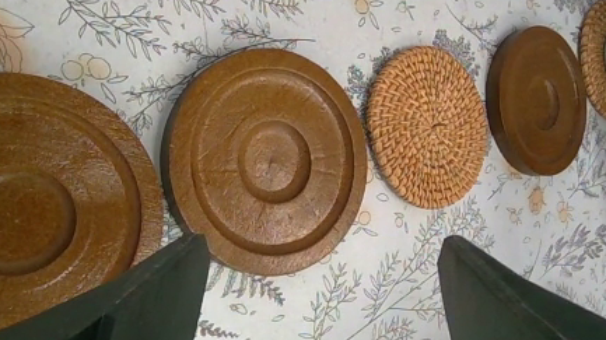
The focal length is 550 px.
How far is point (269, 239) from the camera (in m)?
0.261
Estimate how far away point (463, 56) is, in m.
0.358
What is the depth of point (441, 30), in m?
0.346
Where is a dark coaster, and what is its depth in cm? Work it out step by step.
Pixel: (538, 100)
Endpoints: (536, 27), (536, 175)
Apparent size = 175 - 27 = 148 px
Actual size ≈ 10.6 cm
Depth = focal length · actual size / apparent size = 550 · 10.6 / 148 = 39.4 cm
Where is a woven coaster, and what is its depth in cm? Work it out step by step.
Pixel: (427, 125)
Endpoints: (407, 48), (446, 205)
Apparent size = √((446 - 407)² + (205 - 48)²) = 162 px
Actual size ≈ 9.8 cm
Depth = focal length · actual size / apparent size = 550 · 9.8 / 162 = 33.3 cm
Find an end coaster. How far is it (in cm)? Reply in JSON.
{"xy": [594, 44], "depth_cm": 44.4}
